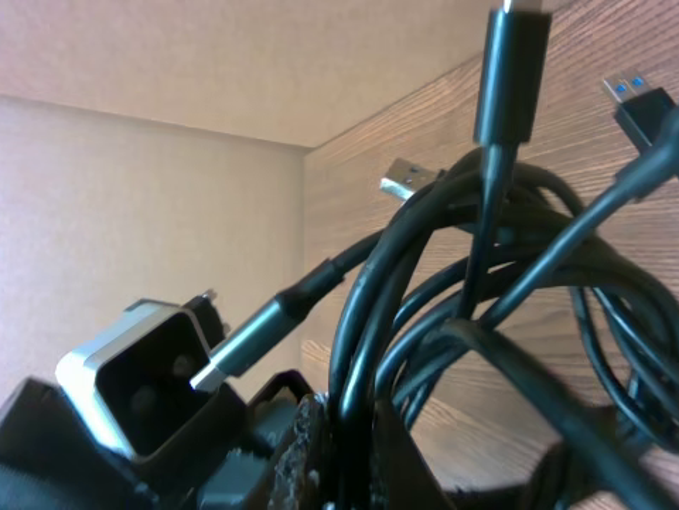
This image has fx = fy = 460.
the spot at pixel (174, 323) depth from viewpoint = 17.1 centimeters.
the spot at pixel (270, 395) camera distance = 21.5 centimeters.
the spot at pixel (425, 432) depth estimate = 54.7 centimeters.
